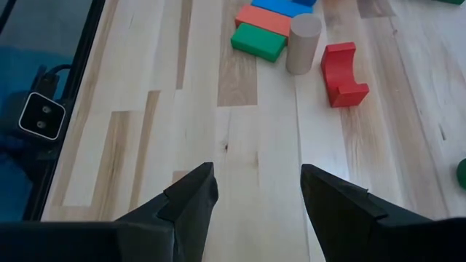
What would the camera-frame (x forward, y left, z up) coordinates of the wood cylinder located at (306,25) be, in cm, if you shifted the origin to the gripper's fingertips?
(11.4, -5.6, 12.1)
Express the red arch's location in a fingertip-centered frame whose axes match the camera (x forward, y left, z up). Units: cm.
(11.8, -9.6, 5.6)
